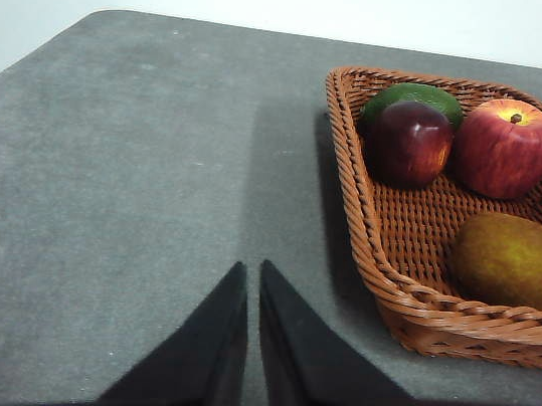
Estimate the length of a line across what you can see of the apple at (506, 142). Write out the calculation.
True size ≈ 8.0 cm
Opposite edges: (473, 190), (533, 106)
Size in the image = √((533 − 473)² + (190 − 106)²) = 103 px
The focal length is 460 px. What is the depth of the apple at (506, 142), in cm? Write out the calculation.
Depth = focal length × true size ÷ size in the image = 460 × 8.0 ÷ 103 = 35.7 cm
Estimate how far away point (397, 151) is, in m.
0.34
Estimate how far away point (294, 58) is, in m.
0.61
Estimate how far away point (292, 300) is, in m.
0.10
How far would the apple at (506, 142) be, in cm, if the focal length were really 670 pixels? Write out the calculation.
Depth = focal length × true size ÷ size in the image = 670 × 8.0 ÷ 103 = 52.0 cm
